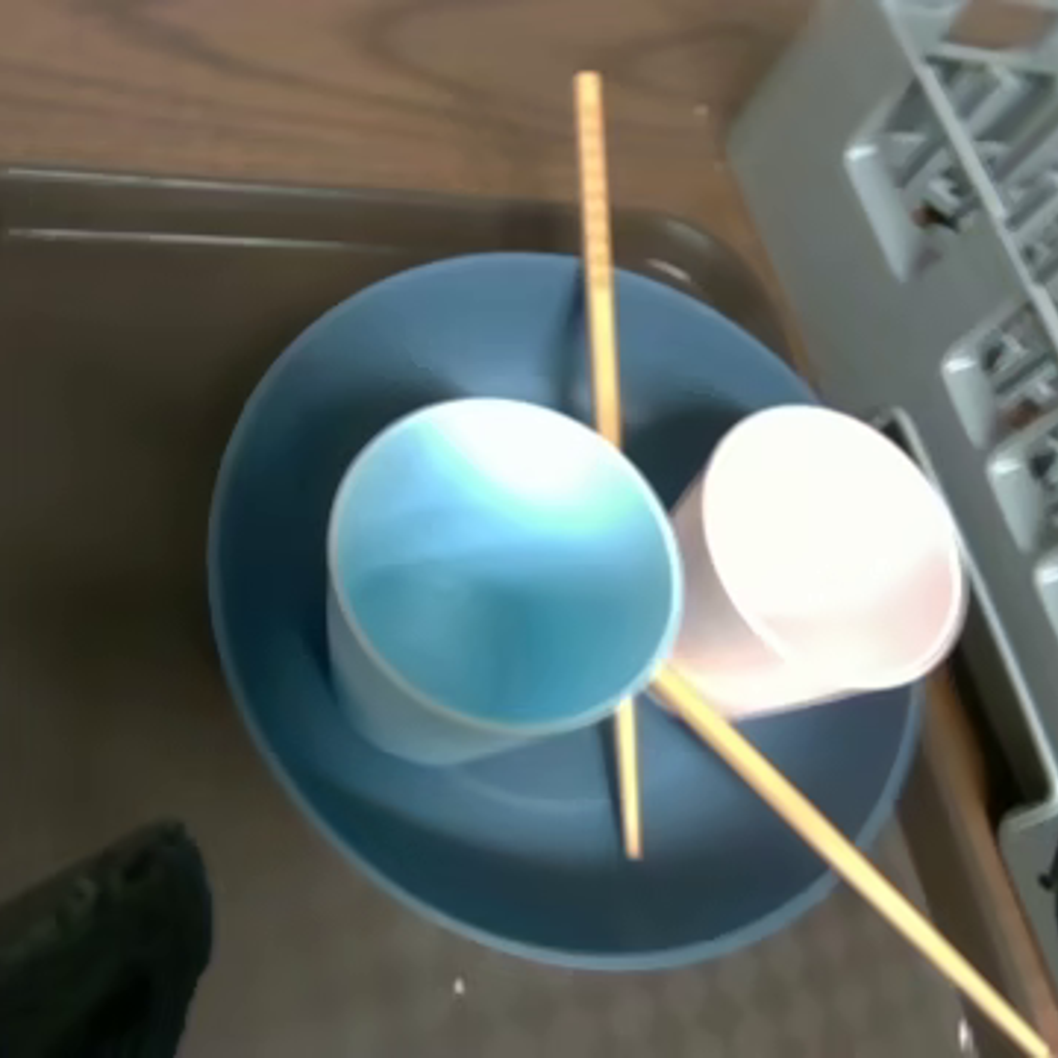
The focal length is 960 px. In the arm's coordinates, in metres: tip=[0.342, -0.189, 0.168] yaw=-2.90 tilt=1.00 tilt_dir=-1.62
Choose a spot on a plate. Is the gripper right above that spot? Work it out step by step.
Plate: at (268, 733)
Going straight down, the gripper lands at: (330, 958)
Offset right in the image ≈ -0.027 m
Offset up in the image ≈ 0.043 m
Image right, in the arm's axes = (cos(yaw), sin(yaw)) = (cos(-2.90), sin(-2.90)) = (-0.971, -0.239)
Image up, in the arm's axes = (-sin(yaw), cos(yaw)) = (0.239, -0.971)
Move = offset right × image right + offset up × image up = -0.027 × (-0.971, -0.239) + 0.043 × (0.239, -0.971) = (0.036, -0.035) m
Target = tip + move = (0.342, -0.189) + (0.036, -0.035) = (0.378, -0.224) m
Distance to move = √(0.036² + (-0.035)²) = 0.050 m
Lined up (within 0.02 m)? 0.050 ≥ 0.02, so no
